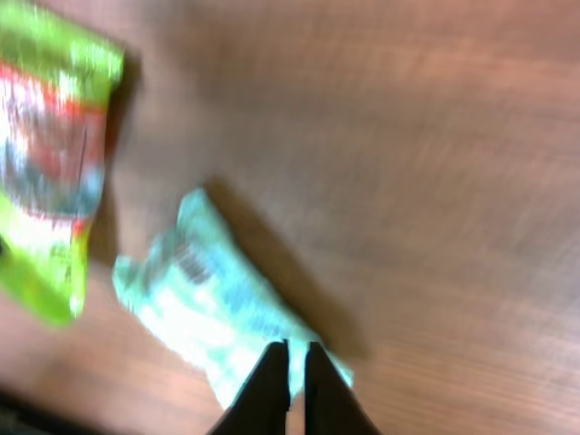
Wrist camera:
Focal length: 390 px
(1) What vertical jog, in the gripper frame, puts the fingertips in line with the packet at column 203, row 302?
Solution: Down 0.051 meters.
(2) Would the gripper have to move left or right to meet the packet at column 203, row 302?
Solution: Left.
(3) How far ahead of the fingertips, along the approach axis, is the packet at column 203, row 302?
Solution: Around 0.091 meters.
